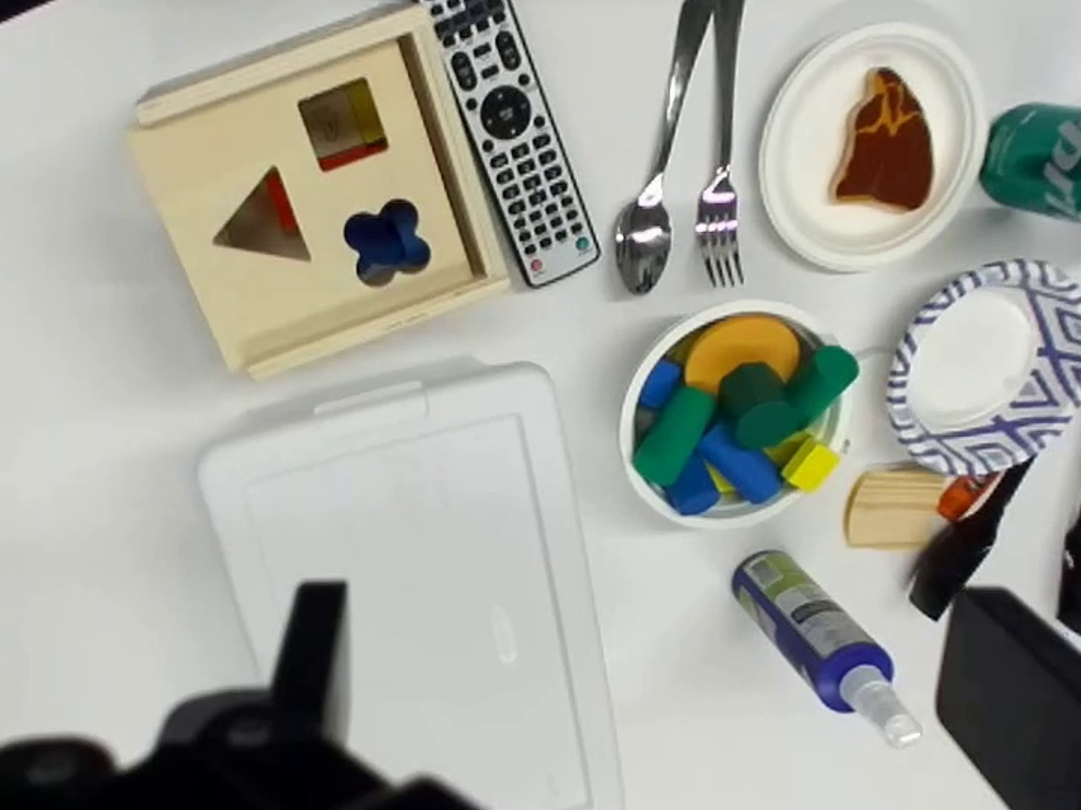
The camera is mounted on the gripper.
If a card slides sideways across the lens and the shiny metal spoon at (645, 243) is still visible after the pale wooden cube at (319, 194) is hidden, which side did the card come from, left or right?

left

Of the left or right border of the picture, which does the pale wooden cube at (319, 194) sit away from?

right

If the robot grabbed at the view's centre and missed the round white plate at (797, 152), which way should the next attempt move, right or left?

right

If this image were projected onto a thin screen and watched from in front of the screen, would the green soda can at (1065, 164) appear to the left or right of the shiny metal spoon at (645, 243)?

right

